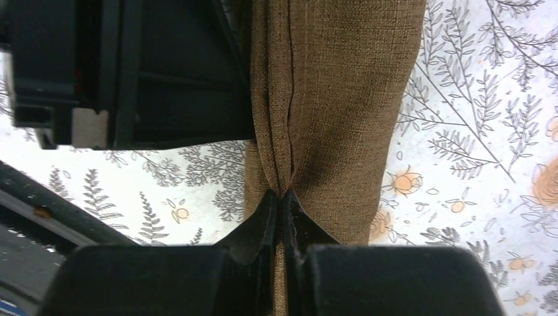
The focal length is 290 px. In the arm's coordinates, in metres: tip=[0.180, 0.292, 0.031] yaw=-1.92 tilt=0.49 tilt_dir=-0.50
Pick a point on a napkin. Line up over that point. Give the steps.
Napkin: pixel (328, 99)
Spot straight below the gripper: (277, 173)
Error right in the picture: about 0.025 m
Error up in the picture: about 0.049 m
Picture right, in the arm's axes = (cos(yaw), sin(yaw)) = (cos(-1.92), sin(-1.92)) = (-0.342, -0.940)
Picture up, in the arm's axes = (-sin(yaw), cos(yaw)) = (0.940, -0.342)
Move = error right * picture right + error up * picture up = 0.025 * (-0.342, -0.940) + 0.049 * (0.940, -0.342) = (0.038, -0.040) m
Target = tip + move = (0.180, 0.292) + (0.038, -0.040) = (0.218, 0.252) m
Length of the move = sqrt(0.038^2 + (-0.040)^2) = 0.055 m
Lined up to begin with (within 0.02 m)? 0.055 >= 0.02, so no
